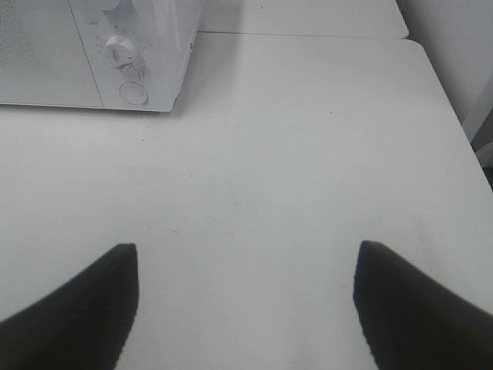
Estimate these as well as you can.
<question>For a straight-on approach to the microwave at column 105, row 54, what lateral and vertical repositioning does the gripper need first?
A: right: 154 millimeters / up: 38 millimeters B: right: 154 millimeters / down: 38 millimeters C: left: 154 millimeters / down: 38 millimeters D: left: 154 millimeters / up: 38 millimeters</question>
<answer>D</answer>
<question>Quick check: fingertips to the round button at column 134, row 92, along the approach axis, how far?
A: 408 millimeters B: 580 millimeters</question>
<answer>A</answer>
<question>From the tips of the fingers, how far forward along the approach axis is the microwave at column 105, row 54?
A: 1585 millimeters B: 363 millimeters C: 759 millimeters D: 174 millimeters</question>
<answer>B</answer>
<question>Measure the sideways offset of the round button at column 134, row 92 from the jaws.
A: right: 137 millimeters B: left: 137 millimeters</question>
<answer>B</answer>
